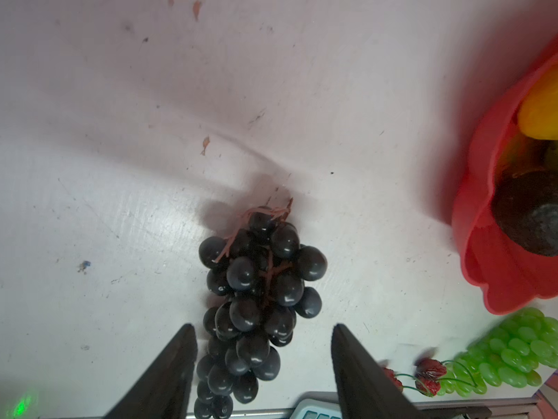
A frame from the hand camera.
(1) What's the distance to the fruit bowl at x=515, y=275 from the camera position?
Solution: It's about 23.3 cm away.
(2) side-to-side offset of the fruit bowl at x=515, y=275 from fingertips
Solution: That's 25.5 cm right.
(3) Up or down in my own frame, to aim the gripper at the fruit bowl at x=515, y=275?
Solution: Go down.
